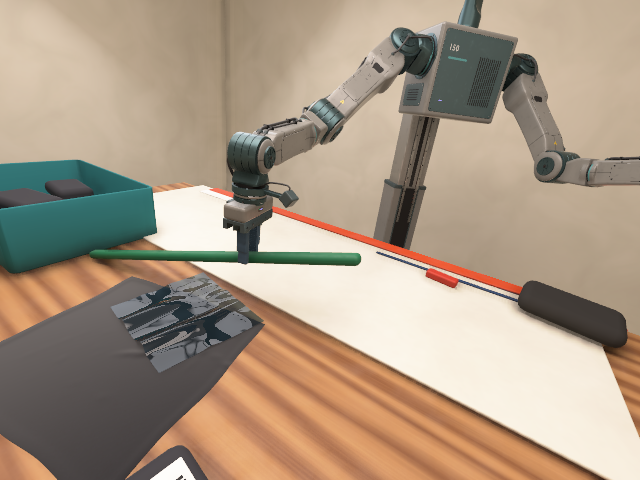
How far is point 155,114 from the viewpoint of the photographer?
2493mm

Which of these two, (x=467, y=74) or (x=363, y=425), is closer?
(x=363, y=425)

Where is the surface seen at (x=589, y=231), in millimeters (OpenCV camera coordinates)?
(1633, -52, 1808)

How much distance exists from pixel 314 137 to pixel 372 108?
1777 mm

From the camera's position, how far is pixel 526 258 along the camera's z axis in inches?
79.66

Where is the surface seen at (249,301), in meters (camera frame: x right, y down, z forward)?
(-0.169, 0.148, 0.717)

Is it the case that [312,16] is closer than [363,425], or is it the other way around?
[363,425]

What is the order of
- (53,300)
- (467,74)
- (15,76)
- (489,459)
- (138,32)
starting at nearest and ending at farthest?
1. (489,459)
2. (53,300)
3. (467,74)
4. (15,76)
5. (138,32)

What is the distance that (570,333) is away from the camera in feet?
2.396

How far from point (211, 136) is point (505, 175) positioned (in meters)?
2.620

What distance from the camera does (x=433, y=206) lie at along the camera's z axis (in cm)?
224.8

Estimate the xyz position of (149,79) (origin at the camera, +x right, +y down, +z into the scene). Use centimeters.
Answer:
(-135.6, -127.7, 237.3)

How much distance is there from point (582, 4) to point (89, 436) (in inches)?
99.82

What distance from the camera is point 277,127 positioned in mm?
615

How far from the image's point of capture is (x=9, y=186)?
0.987 metres

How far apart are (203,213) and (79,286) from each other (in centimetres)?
54.3

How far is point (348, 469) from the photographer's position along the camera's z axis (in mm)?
404

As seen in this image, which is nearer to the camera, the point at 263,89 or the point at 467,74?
the point at 467,74

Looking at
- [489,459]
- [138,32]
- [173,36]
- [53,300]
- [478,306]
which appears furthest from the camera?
[173,36]

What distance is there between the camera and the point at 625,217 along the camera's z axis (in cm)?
170.6

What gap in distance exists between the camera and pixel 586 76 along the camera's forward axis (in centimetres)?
162.8

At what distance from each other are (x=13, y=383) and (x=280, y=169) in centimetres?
261.6

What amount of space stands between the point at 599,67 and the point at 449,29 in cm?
131.1
